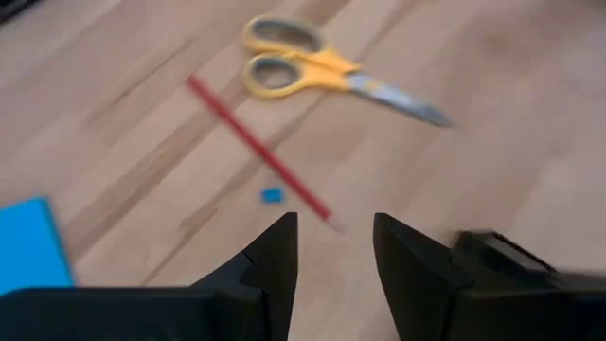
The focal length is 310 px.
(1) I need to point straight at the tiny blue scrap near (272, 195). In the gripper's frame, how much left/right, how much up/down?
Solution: 36mm left, 44mm down
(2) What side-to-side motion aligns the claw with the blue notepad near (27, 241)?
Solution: 197mm left
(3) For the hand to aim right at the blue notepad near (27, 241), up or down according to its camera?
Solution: down
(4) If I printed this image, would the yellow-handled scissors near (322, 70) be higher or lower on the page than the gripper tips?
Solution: higher
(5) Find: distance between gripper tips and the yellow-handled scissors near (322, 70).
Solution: about 181mm
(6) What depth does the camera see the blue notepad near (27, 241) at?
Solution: about 204mm
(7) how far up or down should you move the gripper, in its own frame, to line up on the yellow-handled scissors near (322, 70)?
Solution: 45mm up
